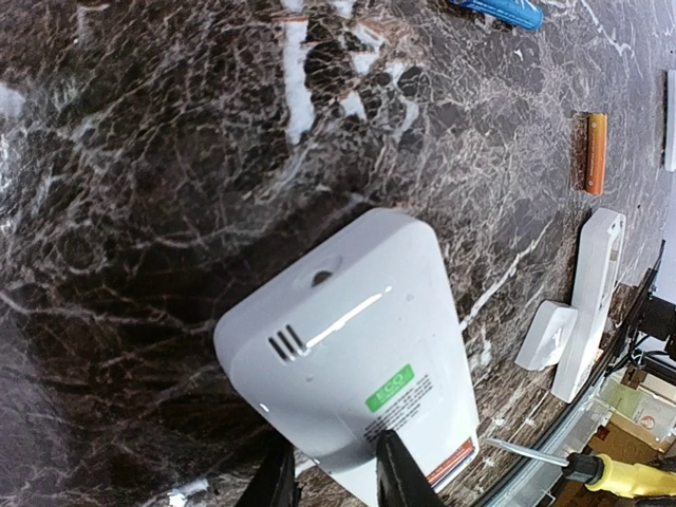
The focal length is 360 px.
**Question:** Estimate the sideways and vertical offset of the screwdriver at pixel x=602, y=474 from the gripper's line of sight. [centimeters] Format: JSON Count left and up as positive.
**Answer:** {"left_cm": -12.5, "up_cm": -5.3}

**Question:** How should I move — left/right, up/down — so the gripper aims at the blue battery at pixel x=520, y=13, in centimeters? Format: JSON Positive means left and up.
**Answer:** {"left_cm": -5.6, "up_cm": 12.1}

**Question:** Could you estimate how far the orange battery at pixel x=597, y=148 is from the fingertips of the gripper, in centimeters? Format: JSON
**Answer:** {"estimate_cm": 18.0}

**Question:** how far ahead of the gripper tips is the blue battery at pixel x=520, y=13 along its axis
[centimeters] Format: JSON
**Answer:** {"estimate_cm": 4.4}

